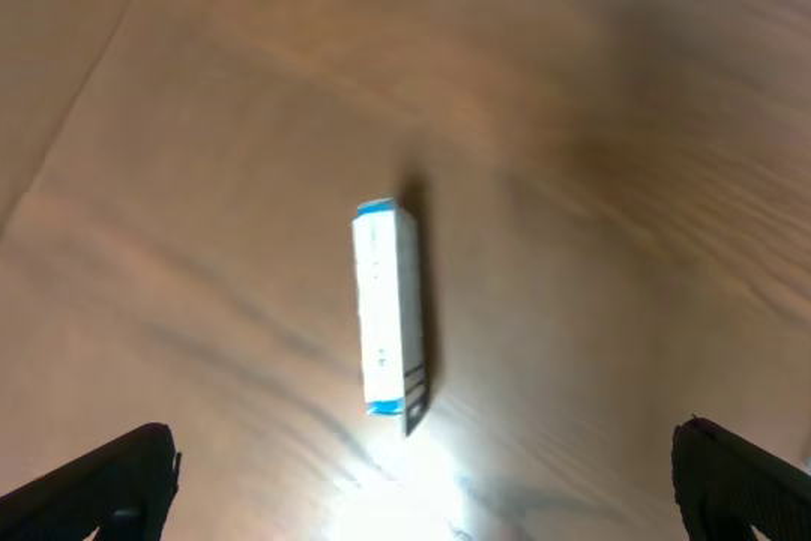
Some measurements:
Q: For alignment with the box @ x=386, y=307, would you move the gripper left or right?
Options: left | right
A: left
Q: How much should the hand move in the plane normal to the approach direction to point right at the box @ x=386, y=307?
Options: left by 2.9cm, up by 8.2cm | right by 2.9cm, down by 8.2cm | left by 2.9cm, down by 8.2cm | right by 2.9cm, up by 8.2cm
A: left by 2.9cm, down by 8.2cm
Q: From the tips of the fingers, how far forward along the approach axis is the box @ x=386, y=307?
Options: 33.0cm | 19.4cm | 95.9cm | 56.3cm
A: 19.4cm
